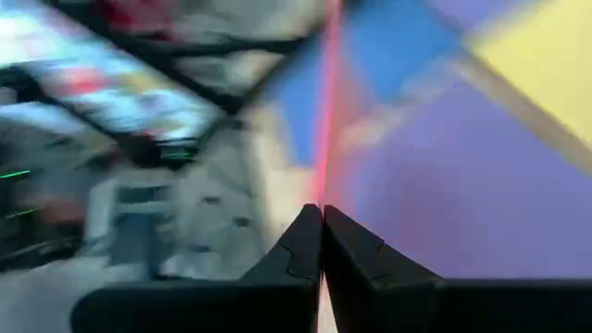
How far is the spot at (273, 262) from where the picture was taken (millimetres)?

63 millimetres.

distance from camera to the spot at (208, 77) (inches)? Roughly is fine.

24 inches.

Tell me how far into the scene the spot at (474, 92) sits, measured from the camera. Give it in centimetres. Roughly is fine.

37 centimetres.

